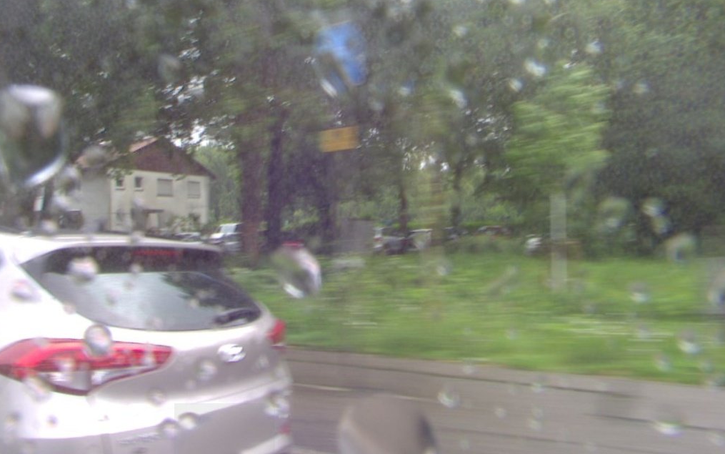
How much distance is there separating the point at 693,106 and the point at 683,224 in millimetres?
3726

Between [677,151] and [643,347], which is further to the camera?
[677,151]

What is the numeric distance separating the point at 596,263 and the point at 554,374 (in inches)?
720

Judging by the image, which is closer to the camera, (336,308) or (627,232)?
(336,308)

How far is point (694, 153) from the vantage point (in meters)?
24.9

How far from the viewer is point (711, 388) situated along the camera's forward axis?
722 centimetres

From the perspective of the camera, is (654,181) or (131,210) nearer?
(654,181)

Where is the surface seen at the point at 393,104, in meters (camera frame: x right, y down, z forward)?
(0.65, -2.64, 16.09)

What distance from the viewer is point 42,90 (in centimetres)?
1401

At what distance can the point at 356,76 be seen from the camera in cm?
709

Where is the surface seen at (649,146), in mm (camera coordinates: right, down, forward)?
(9749, -2657, 25490)

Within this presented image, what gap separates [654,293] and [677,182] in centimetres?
1135

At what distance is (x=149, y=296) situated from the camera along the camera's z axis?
7.82ft

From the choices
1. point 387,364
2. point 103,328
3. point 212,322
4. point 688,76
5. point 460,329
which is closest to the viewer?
point 103,328

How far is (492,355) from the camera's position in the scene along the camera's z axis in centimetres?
859

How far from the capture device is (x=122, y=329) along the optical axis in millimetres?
2285

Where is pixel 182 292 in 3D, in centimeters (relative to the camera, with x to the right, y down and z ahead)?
(-68, 23, 257)

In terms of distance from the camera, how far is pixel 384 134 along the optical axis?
60.8 feet

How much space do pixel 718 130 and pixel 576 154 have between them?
975cm

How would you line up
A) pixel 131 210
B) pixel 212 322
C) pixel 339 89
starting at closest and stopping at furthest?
pixel 212 322 < pixel 339 89 < pixel 131 210

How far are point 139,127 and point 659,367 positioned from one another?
29.4 ft

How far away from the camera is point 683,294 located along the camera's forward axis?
50.7 feet

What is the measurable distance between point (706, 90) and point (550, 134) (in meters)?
11.7
